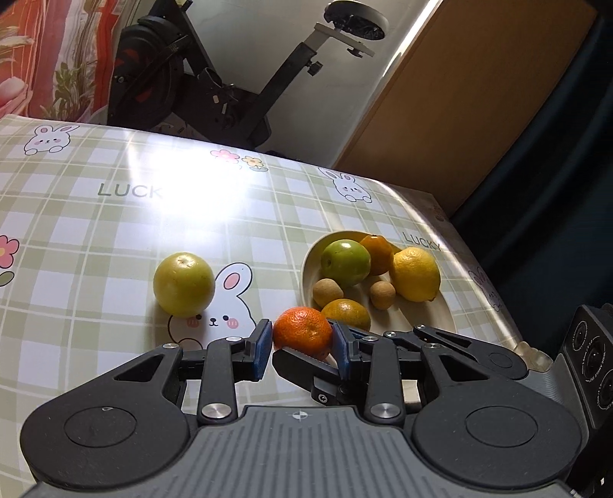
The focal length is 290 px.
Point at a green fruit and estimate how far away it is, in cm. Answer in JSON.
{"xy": [345, 260], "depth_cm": 25.7}
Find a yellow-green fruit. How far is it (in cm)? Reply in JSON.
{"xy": [184, 279], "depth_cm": 17.4}
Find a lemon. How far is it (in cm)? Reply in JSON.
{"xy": [413, 272], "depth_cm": 28.1}
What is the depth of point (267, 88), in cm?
79.9
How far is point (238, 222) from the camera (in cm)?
28.6
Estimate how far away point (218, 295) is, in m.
0.223
